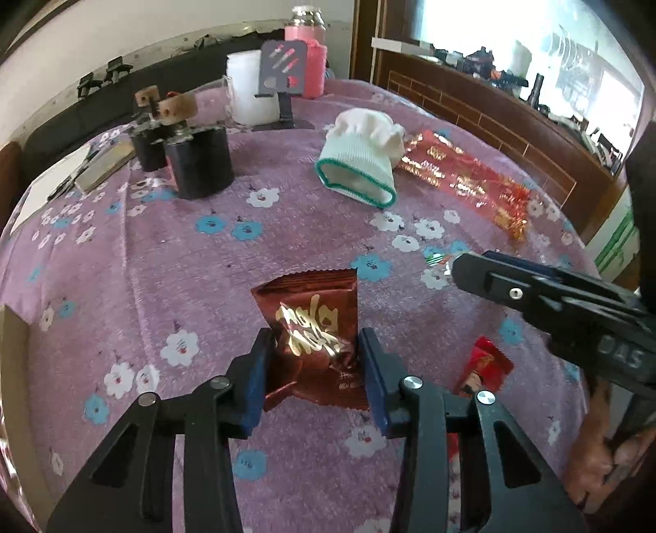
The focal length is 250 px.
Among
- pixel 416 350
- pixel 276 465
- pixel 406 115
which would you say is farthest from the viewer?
pixel 406 115

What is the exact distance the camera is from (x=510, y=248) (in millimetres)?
181

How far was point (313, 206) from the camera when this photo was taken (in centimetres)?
19.7

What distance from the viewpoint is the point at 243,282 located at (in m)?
0.154

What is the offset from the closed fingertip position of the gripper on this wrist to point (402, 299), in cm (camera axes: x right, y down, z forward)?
(5.4, -1.6, 2.1)

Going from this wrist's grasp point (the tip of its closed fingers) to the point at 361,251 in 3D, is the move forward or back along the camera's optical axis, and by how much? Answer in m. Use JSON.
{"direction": "forward", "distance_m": 0.043}

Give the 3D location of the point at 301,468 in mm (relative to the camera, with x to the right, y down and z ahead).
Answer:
(-7, 95, 94)

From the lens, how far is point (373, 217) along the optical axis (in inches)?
7.63

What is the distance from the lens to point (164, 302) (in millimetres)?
142

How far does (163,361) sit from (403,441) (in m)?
0.138

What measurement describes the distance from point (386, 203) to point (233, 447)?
200mm

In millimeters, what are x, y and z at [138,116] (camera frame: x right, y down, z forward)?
(-247, -213, 238)

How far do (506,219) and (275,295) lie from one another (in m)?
0.226

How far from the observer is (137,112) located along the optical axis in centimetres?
23.6

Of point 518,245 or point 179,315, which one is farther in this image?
point 518,245

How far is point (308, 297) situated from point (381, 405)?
0.057 metres

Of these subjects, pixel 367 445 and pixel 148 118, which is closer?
pixel 367 445

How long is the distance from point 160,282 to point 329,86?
18.22 inches

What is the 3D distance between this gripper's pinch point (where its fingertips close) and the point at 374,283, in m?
0.053

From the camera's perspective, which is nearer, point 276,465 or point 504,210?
point 276,465

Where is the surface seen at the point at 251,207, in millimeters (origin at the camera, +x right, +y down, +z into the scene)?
(-52, -50, 195)

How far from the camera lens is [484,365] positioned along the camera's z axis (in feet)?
0.354

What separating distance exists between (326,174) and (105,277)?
193 mm

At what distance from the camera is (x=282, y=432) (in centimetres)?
10.5

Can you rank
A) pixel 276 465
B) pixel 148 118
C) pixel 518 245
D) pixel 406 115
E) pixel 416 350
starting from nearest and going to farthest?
pixel 276 465 < pixel 416 350 < pixel 518 245 < pixel 148 118 < pixel 406 115

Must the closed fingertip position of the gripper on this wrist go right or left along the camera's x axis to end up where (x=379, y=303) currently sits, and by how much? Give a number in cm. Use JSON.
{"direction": "right", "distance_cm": 3.8}

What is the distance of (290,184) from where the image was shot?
21.1 centimetres
